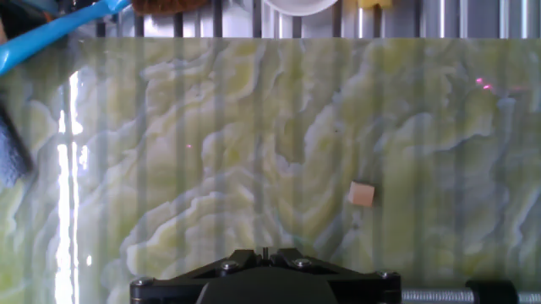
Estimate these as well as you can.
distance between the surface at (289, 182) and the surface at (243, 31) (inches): 6
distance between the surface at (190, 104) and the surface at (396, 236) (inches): 9
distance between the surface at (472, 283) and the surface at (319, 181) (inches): 7
